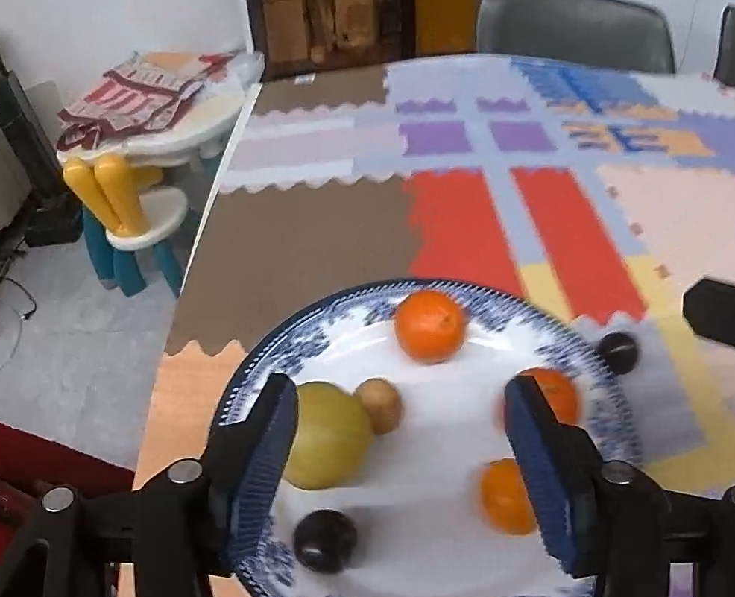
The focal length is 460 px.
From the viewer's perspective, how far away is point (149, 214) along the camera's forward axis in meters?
1.16

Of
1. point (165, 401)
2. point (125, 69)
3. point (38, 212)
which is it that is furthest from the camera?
point (38, 212)

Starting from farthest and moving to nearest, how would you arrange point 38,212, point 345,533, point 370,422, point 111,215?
point 38,212
point 111,215
point 370,422
point 345,533

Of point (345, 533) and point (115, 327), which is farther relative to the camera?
point (115, 327)

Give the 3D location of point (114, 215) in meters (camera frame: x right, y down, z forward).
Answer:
(-0.678, -0.208, 1.075)

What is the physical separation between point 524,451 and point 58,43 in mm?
1896

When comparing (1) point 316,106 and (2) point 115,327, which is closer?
(1) point 316,106

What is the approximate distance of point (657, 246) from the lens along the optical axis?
1.008ft

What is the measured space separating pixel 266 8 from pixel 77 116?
0.62 meters

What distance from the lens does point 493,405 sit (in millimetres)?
235

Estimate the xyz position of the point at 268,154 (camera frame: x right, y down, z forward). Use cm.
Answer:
(-9.8, -13.9, 42.6)

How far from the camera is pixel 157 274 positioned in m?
1.37

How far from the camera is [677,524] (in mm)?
61

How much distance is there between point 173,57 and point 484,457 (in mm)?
1504

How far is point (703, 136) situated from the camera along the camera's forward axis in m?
0.43

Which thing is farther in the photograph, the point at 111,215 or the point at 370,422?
the point at 111,215

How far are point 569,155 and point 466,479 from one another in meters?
0.33

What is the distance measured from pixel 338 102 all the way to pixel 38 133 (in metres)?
1.53

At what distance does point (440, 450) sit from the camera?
0.22m

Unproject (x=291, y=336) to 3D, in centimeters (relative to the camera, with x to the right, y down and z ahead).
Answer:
(-4.4, 2.2, 26.3)

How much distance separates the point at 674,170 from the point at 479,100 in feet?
0.77

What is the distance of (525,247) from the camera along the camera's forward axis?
316mm

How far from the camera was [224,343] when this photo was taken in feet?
0.91
